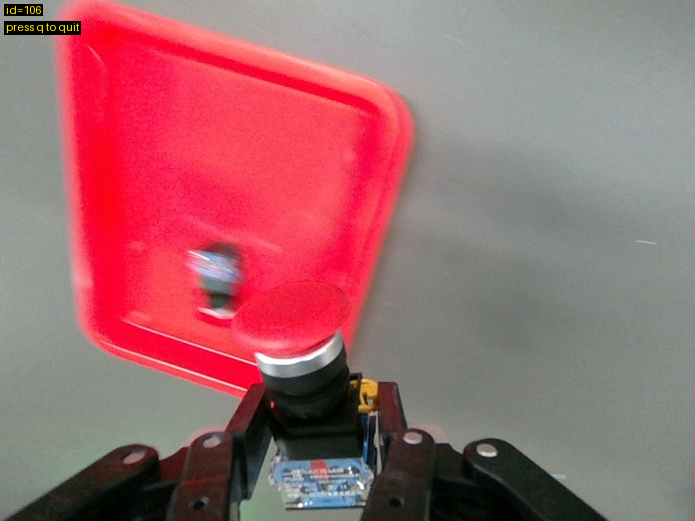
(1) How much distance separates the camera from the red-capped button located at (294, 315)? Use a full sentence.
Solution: The z-distance from the camera to the red-capped button located at (294, 315) is 13.0 cm.
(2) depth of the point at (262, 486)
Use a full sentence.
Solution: From the viewpoint of this photo, the point at (262, 486) is 54.9 cm away.
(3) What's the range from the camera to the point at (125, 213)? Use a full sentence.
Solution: Looking through the camera, the point at (125, 213) is about 39.5 cm away.
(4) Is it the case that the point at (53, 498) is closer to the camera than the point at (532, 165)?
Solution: yes
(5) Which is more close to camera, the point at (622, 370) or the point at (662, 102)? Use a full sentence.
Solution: Of the point at (622, 370) and the point at (662, 102), the camera is closer to the point at (662, 102).
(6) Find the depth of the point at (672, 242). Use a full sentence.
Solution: The distance from the camera to the point at (672, 242) is 32.5 cm.
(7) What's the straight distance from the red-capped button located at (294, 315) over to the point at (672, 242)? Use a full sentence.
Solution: The straight-line distance between the red-capped button located at (294, 315) and the point at (672, 242) is 33.3 cm.
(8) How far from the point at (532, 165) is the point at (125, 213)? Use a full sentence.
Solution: Measured point to point, the point at (125, 213) and the point at (532, 165) are 36.0 cm apart.
